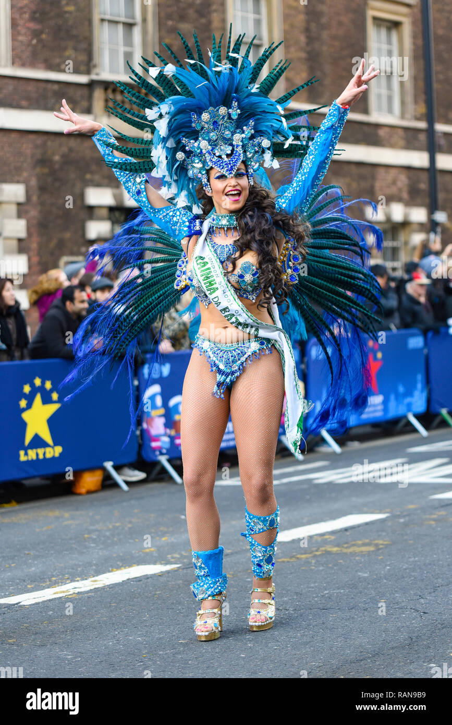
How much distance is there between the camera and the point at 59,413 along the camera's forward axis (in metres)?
8.98

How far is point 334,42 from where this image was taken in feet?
70.8

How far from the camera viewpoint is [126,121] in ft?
16.8

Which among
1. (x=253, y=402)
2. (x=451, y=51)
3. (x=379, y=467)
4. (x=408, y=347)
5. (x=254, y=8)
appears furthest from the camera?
(x=451, y=51)

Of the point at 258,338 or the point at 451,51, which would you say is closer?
the point at 258,338

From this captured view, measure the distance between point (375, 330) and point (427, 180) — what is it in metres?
19.5

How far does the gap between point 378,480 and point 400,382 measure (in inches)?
144

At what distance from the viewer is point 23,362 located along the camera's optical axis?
8.77m

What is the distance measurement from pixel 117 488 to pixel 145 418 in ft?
2.34

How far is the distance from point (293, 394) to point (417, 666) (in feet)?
4.29

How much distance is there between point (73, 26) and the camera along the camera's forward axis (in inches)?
653

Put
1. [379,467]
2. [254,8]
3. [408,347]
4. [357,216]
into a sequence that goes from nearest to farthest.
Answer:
[357,216] < [379,467] < [408,347] < [254,8]

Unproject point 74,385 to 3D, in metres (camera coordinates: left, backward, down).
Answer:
(1.29, -8.78, 0.19)

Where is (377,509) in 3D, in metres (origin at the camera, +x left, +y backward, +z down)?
(-1.14, -7.74, 1.10)

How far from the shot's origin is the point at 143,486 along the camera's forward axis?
967 cm

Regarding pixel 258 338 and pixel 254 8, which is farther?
pixel 254 8

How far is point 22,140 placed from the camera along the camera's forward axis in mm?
15883

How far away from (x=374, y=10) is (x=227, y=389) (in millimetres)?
20169

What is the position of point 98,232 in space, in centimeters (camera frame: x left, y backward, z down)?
(208, -1677, -211)

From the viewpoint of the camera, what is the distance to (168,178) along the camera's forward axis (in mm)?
4781

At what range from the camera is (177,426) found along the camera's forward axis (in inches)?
393

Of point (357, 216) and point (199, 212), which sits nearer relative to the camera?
point (199, 212)

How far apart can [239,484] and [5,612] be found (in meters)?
4.31
